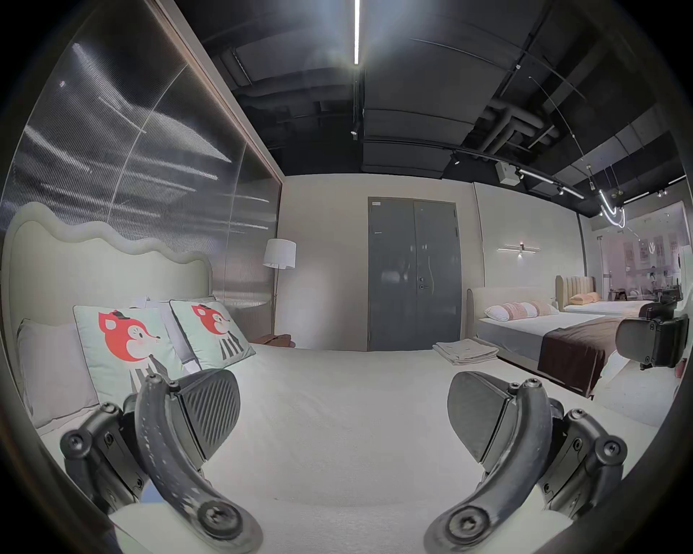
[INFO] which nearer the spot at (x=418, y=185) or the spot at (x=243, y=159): the spot at (x=243, y=159)
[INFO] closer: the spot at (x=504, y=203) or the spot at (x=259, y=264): the spot at (x=259, y=264)
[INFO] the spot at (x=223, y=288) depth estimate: 167 cm
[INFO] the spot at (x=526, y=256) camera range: 277 cm
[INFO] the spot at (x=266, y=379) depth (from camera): 76 cm
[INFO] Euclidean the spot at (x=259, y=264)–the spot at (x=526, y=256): 438 cm
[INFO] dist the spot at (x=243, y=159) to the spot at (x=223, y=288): 144 cm
